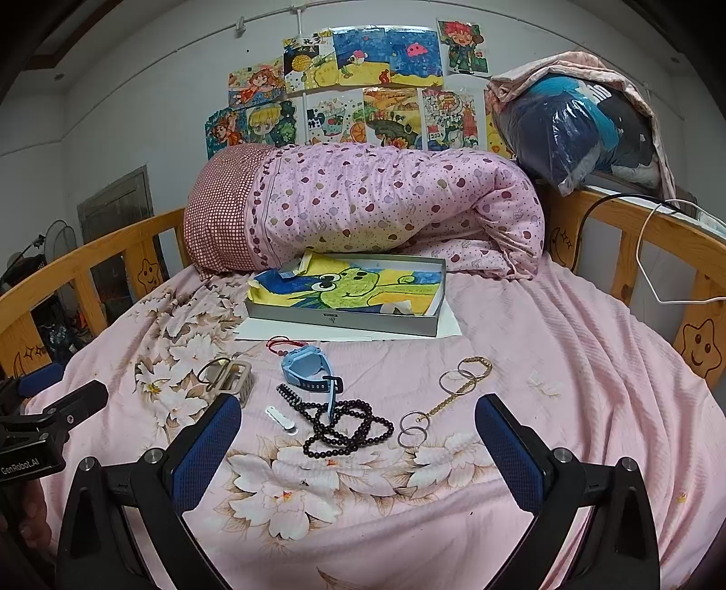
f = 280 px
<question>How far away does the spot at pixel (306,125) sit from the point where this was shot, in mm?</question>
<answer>1061 millimeters from the camera.</answer>
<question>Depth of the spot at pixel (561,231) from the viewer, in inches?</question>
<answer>The spot at pixel (561,231) sits about 20.4 inches away.</answer>
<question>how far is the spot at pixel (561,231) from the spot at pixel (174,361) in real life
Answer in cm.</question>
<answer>Estimated: 84.4 centimeters.</answer>
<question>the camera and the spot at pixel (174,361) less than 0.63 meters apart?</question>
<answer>yes</answer>
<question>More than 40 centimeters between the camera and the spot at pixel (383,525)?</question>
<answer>no</answer>
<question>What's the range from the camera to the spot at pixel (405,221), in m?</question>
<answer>Somewhere near 0.540 meters.</answer>
